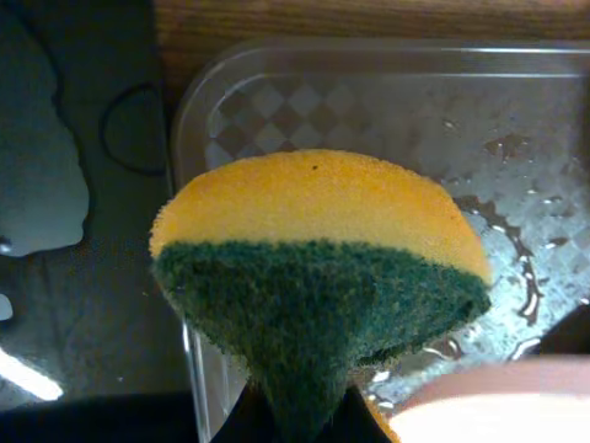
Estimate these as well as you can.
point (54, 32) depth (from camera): 17.3 centimeters
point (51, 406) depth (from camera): 23.5 centimeters
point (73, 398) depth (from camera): 23.5 centimeters
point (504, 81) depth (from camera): 19.9 centimeters
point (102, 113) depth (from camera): 18.5 centimeters
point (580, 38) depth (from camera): 19.6 centimeters
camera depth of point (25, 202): 19.5 centimeters
